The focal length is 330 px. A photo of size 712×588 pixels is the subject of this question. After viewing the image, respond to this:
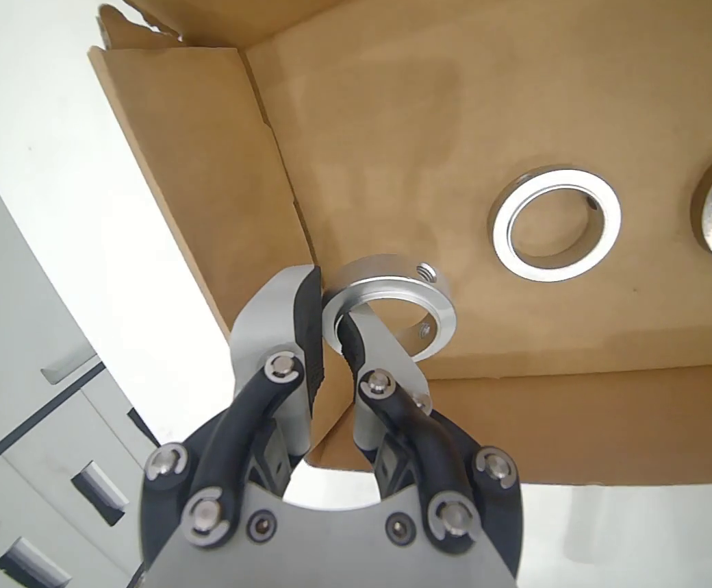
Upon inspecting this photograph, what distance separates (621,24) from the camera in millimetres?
117

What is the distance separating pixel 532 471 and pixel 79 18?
32.8 centimetres

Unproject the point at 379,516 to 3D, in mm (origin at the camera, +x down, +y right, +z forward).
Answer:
(42, 5, 61)

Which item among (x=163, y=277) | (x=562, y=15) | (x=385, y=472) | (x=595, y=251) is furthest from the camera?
(x=163, y=277)

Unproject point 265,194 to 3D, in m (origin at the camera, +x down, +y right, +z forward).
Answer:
(-0.048, -0.043, 0.155)

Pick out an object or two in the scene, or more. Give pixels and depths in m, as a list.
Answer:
- shaft collar (396, 289): 0.106 m
- cardboard box (519, 102): 0.137 m

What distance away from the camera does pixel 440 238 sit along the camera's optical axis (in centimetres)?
16.9

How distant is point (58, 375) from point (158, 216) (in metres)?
0.492

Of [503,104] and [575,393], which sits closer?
[503,104]

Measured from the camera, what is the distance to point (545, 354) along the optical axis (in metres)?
0.184

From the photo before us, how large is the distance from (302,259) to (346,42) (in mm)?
100

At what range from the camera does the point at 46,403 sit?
1.507 feet

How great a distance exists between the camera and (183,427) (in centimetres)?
30.7

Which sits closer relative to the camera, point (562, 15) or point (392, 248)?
point (562, 15)

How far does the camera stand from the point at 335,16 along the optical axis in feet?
0.444

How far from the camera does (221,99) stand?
134 mm

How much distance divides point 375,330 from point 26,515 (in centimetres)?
66.8

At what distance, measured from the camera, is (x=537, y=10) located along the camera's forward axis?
12.1cm
